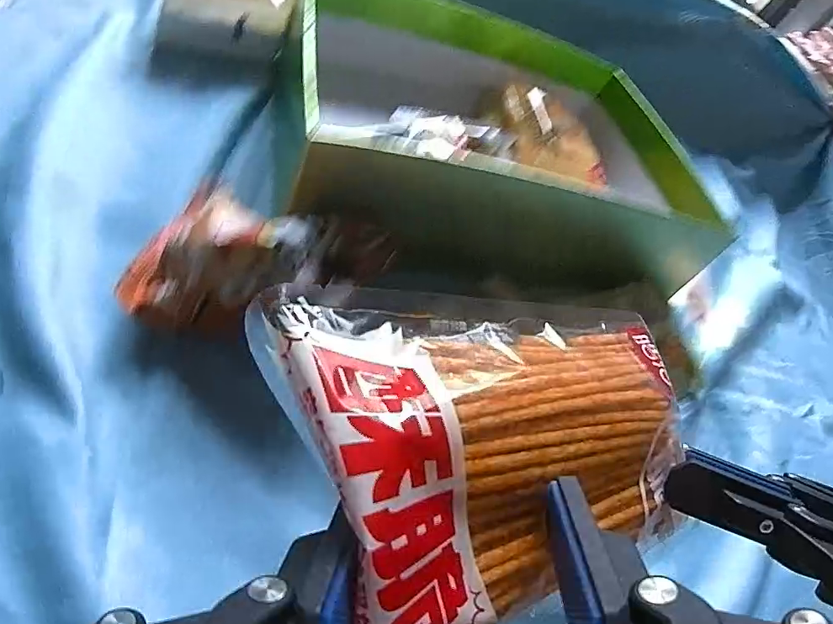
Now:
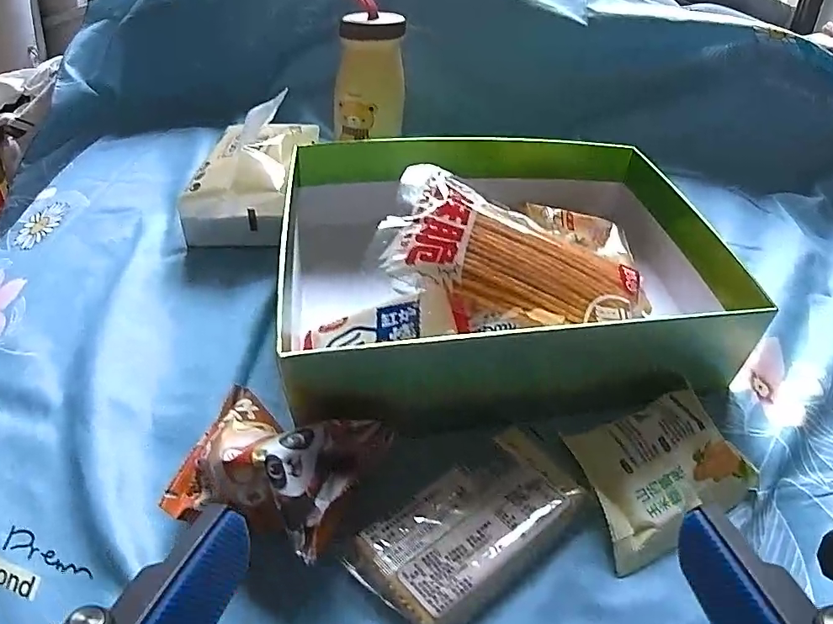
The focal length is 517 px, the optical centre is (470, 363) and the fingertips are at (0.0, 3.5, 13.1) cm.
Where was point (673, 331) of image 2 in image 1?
[640, 223]
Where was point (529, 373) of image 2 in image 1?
[518, 223]
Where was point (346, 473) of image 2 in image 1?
[348, 279]
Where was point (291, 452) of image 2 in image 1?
[304, 243]
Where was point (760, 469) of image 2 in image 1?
[700, 373]
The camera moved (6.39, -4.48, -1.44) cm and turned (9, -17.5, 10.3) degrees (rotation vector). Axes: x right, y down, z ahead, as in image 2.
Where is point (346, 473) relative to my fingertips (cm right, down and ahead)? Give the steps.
Same point in image 1: (348, 279)
Lens distortion: small
With the camera's turn undone = (348, 279) rotated by (-9, 17.5, -10.3) degrees = (503, 371)
Disparity in x = 503 - 346 = 157 px
Pixels from centre = 503 - 470 = 33 px
Depth = (focal length · move right - pixels from centre · move ahead) / disparity = (517 · 6.39 - 33 · (-1.44)) / 157 = (3303.63 - (-47.52)) / 157 = 3351.15 / 157 = 21.3 cm
Right of the camera ≈ -5.3 cm
Down from the camera ≈ 4.7 cm
Offset = (right, down, depth) - fingertips = (-5.3, 4.7, 21.3) - (0.0, 3.5, 13.1) = (-5.3, 1.2, 8.2) cm
Between the fingers? no
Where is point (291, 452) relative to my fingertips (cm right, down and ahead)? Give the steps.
Same point in image 1: (304, 243)
Lens distortion: small
With the camera's turn undone = (304, 243) rotated by (-9, 17.5, -10.3) degrees = (458, 346)
Disparity in x = 458 - 291 = 167 px
Pixels from centre = 458 - 470 = -12 px
Depth = (focal length · move right - pixels from centre · move ahead) / disparity = (517 · 6.39 - (-12) · (-1.44)) / 167 = (3303.63 - 17.28) / 167 = 3286.35 / 167 = 19.7 cm
Right of the camera ≈ -7.2 cm
Down from the camera ≈ 3.6 cm
Offset = (right, down, depth) - fingertips = (-7.2, 3.6, 19.7) - (0.0, 3.5, 13.1) = (-7.2, 0.1, 6.6) cm
Between the fingers? no
